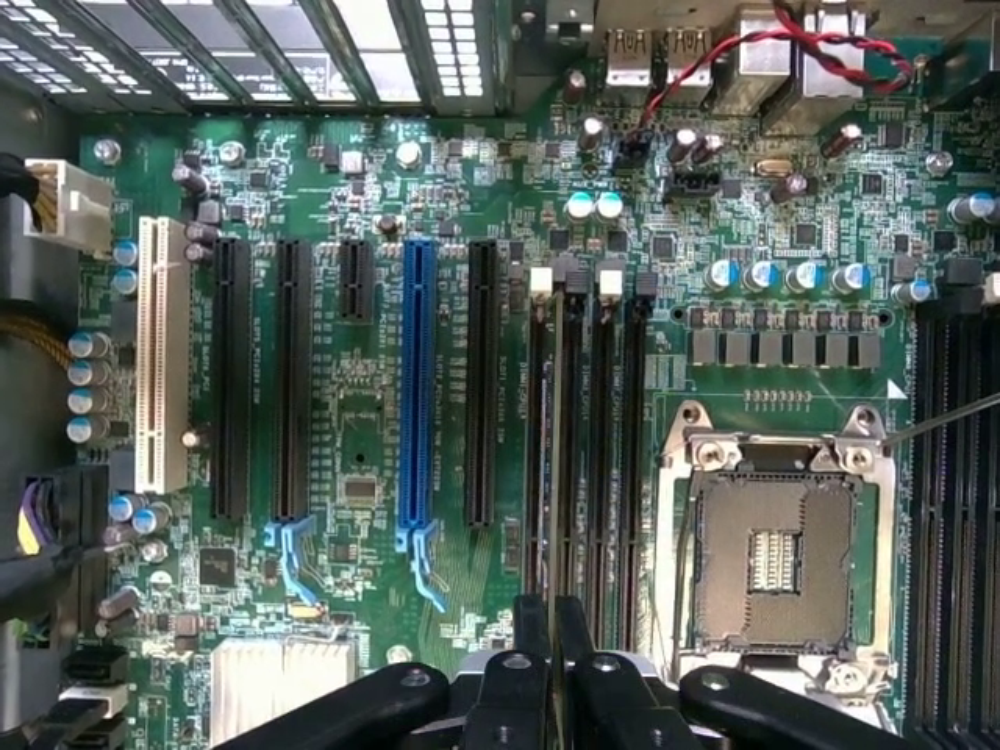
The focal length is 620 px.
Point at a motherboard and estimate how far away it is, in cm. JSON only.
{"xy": [432, 371], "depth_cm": 19.9}
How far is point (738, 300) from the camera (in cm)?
19.9
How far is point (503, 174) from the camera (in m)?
0.201
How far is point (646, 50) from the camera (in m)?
0.182
